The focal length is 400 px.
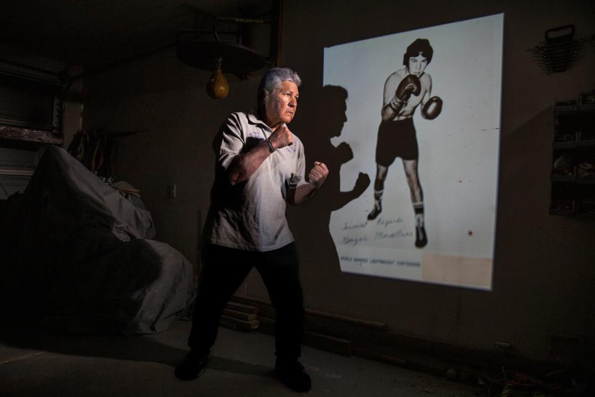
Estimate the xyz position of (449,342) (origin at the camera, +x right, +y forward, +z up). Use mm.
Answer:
(903, 2389, -855)

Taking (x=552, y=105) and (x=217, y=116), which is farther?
(x=217, y=116)

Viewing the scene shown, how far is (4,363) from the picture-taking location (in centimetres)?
227

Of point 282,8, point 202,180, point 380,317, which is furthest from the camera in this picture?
point 202,180

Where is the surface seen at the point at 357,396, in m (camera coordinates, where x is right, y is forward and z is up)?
(0.31, 2.04, -1.00)

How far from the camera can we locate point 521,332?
2193mm

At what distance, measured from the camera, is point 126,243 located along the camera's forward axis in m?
3.07

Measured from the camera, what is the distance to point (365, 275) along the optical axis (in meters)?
2.73

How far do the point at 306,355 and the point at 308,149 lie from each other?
146 centimetres

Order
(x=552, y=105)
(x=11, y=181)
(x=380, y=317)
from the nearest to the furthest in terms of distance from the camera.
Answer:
1. (x=552, y=105)
2. (x=380, y=317)
3. (x=11, y=181)

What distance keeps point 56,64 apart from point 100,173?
6.16 ft

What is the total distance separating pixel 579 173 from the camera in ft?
6.52

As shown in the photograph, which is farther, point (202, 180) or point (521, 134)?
point (202, 180)

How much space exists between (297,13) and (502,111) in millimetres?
1748

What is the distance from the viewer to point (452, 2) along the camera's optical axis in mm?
2484

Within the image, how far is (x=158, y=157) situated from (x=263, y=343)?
2.47 m

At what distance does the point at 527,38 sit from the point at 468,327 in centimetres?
166

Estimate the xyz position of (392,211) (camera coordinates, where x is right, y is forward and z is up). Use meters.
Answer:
(0.63, 2.65, -0.08)

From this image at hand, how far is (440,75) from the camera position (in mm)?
2502

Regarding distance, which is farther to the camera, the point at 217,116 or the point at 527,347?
the point at 217,116

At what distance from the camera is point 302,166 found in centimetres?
228

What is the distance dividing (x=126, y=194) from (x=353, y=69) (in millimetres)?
2611

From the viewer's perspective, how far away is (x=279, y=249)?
2051 millimetres
